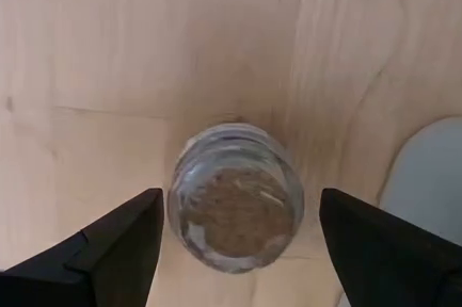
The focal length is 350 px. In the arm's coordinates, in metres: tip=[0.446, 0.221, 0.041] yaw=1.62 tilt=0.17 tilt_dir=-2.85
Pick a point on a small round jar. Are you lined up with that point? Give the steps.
Small round jar: at (236, 219)
Where the gripper would land: (244, 207)
Gap right in the picture ≈ -0.003 m
Gap up in the picture ≈ 0.001 m
Picture right, in the arm's axes = (cos(yaw), sin(yaw)) = (cos(1.62), sin(1.62)) = (-0.049, 0.999)
Picture up, in the arm's axes = (-sin(yaw), cos(yaw)) = (-0.999, -0.049)
Move = gap right · picture right + gap up · picture up = -0.003 · (-0.049, 0.999) + 0.001 · (-0.999, -0.049) = (-0.001, -0.003) m
New position = tip + move = (0.446, 0.221) + (-0.001, -0.003) = (0.445, 0.218) m
Length of the move = √((-0.001)² + (-0.003)²) = 0.003 m
Lined up (within 0.02 m)? 0.003 < 0.02, so yes
